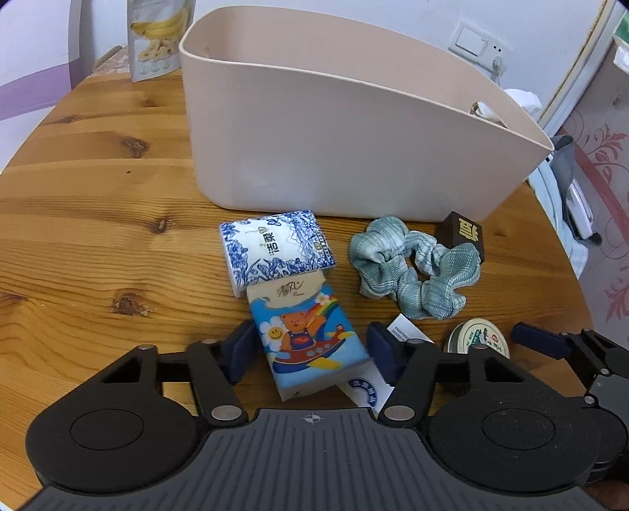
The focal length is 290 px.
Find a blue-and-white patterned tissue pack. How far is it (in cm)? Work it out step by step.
Pixel: (278, 245)
Edges: (227, 261), (322, 231)
Span in the image = √((322 − 227)² + (261 − 231)²) = 100 px
Physical span ≈ 6.3 cm
Depth = focal length × physical span / span in the image = 290 × 6.3 / 100 = 18.3 cm
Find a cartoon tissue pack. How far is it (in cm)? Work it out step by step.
Pixel: (313, 346)
Edges: (263, 345), (346, 316)
Span in the image = √((346 − 263)² + (345 − 316)²) = 88 px
Physical span ≈ 4.4 cm
Depth = focal length × physical span / span in the image = 290 × 4.4 / 88 = 14.5 cm
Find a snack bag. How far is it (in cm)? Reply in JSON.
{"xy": [147, 52], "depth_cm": 27.2}
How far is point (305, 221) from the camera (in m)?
0.192
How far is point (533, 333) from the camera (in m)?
0.184
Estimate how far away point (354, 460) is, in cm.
4.6
